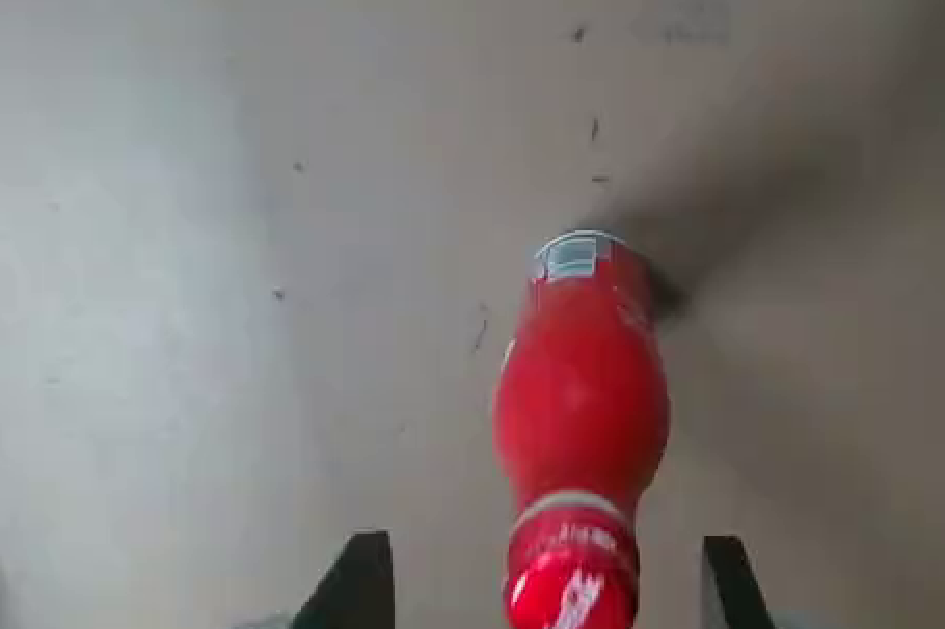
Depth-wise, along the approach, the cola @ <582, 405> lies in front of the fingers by 0.04 m.
